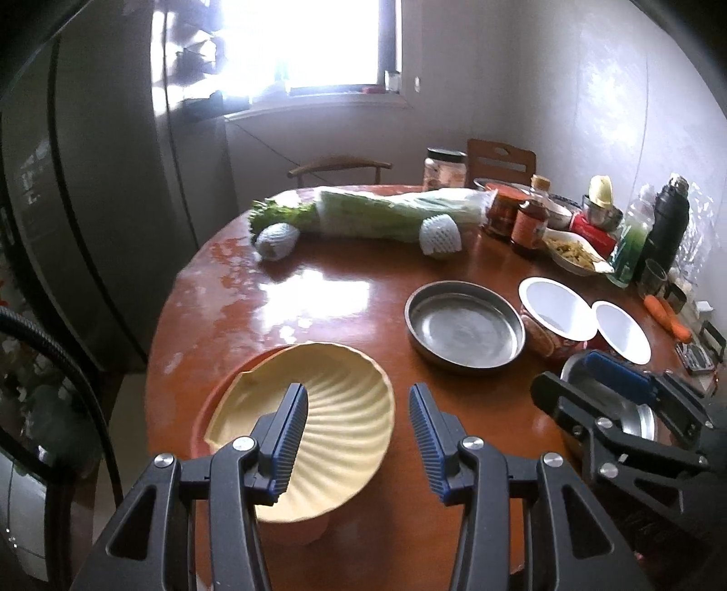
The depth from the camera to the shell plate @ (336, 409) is 21.0 cm.
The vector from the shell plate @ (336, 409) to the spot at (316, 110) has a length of 136.1 cm.
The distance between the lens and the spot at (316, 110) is 104.8 cm.
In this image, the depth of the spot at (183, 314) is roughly 32.3 cm.
